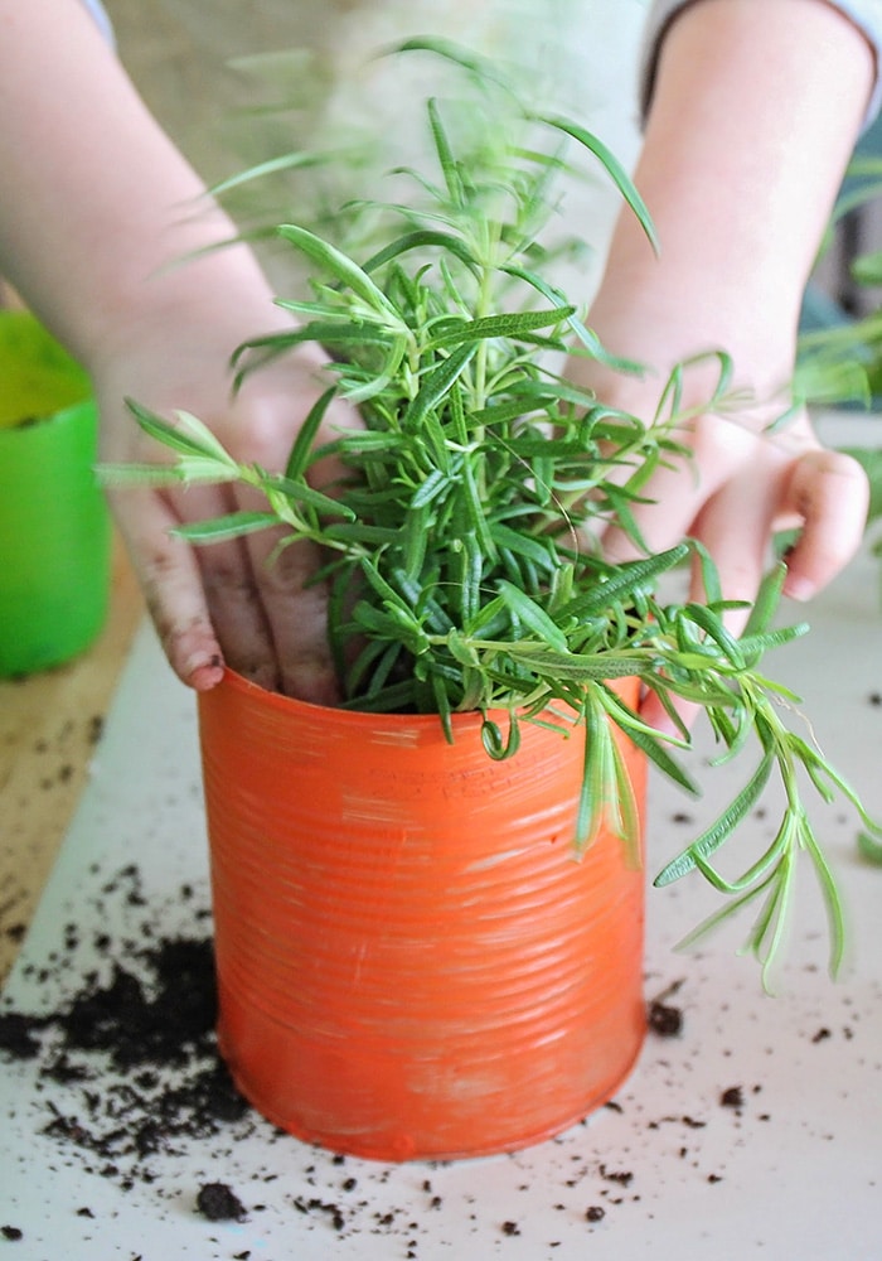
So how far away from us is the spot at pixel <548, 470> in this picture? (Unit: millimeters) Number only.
417

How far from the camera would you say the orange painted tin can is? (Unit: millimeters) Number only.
435

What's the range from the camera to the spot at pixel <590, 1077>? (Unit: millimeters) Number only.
476

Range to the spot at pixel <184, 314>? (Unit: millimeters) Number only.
488

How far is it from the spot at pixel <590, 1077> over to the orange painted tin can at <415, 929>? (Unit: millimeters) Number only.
72

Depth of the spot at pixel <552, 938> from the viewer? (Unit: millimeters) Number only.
448

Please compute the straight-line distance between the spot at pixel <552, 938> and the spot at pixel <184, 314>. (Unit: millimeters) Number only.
179

